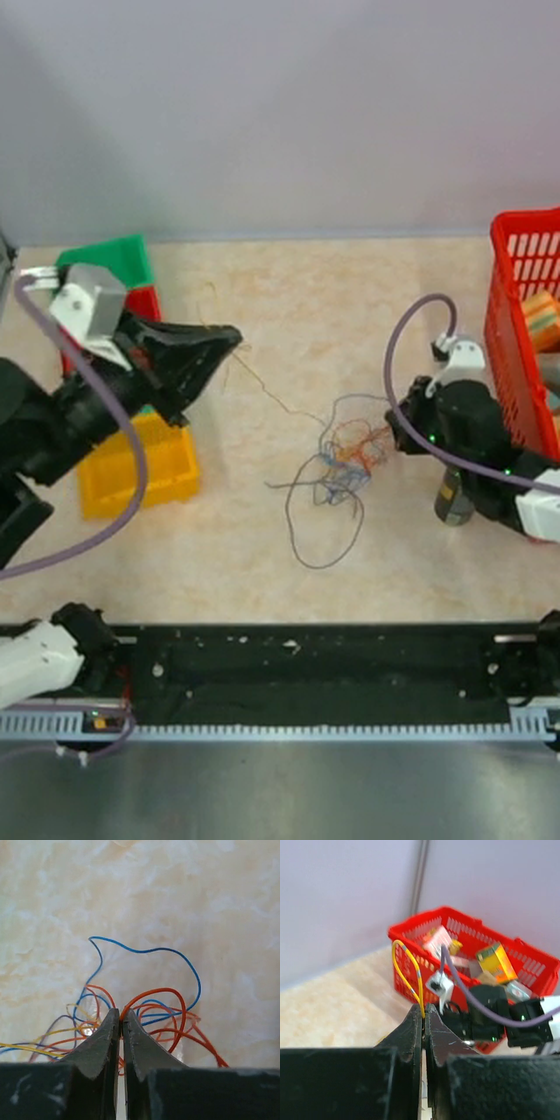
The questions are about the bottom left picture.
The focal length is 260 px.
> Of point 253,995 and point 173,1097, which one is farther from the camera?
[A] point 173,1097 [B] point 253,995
B
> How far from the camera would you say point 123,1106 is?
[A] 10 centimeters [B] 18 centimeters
A
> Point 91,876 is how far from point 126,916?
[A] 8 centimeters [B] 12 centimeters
A
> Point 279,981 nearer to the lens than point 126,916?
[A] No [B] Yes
B
